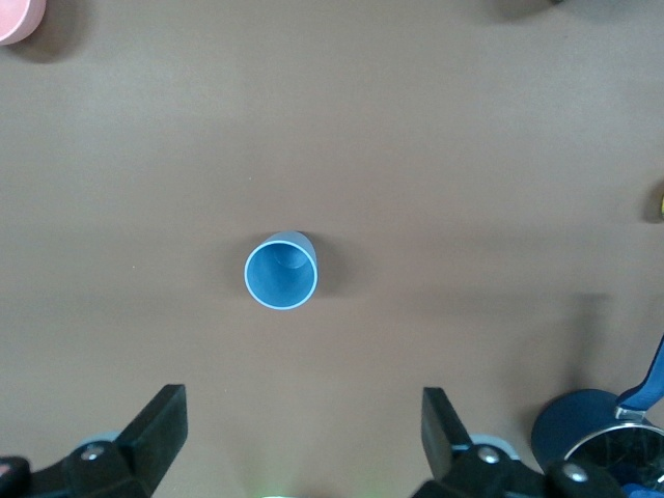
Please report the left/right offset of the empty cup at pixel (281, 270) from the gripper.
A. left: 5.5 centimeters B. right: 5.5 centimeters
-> A.
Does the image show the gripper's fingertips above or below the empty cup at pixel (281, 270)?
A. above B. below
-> B.
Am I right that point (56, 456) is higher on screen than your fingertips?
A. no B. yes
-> A.
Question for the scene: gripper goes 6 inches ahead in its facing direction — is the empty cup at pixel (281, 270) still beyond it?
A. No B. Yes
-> B.
